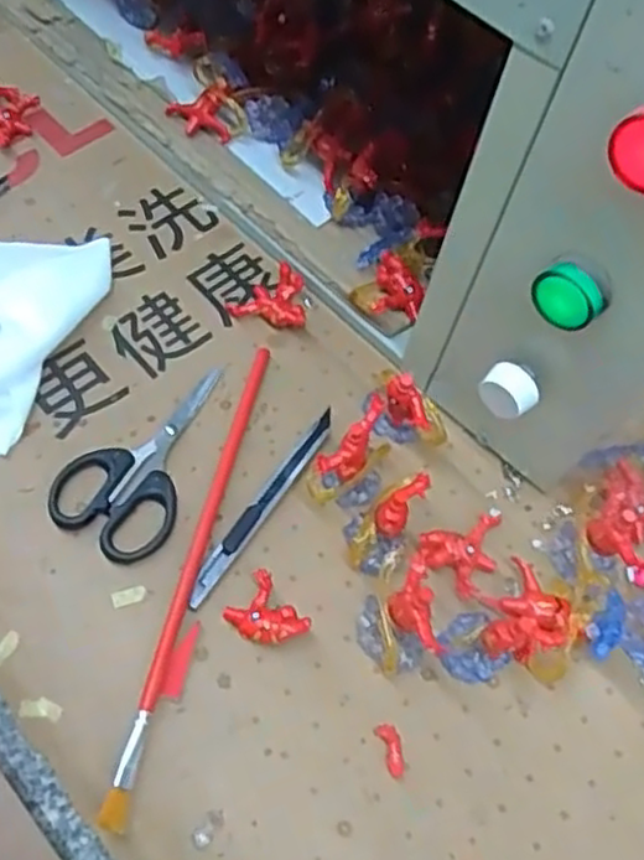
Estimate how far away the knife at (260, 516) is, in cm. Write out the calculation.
Edges: (330, 419), (191, 597)
Actual span across the line of sight ≈ 11.8 cm
Span in the image = √((330 − 191)² + (597 − 419)²) = 226 px
Focal length ≈ 820 px
Distance = focal length × actual span / span in the image = 820 × 11.8 / 226 = 42.8 cm
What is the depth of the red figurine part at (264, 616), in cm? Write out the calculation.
Edges: (253, 574), (309, 631)
Actual span across the line of sight ≈ 3.9 cm
Span in the image = √((309 − 253)² + (631 − 574)²) = 80 px
Distance = focal length × actual span / span in the image = 820 × 3.9 / 80 = 40.0 cm
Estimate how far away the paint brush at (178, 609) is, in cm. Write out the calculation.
Edges: (257, 351), (108, 831)
Actual span across the line of sight ≈ 25.1 cm
Span in the image = √((257 − 108)² + (831 − 351)²) = 503 px
Distance = focal length × actual span / span in the image = 820 × 25.1 / 503 = 40.9 cm
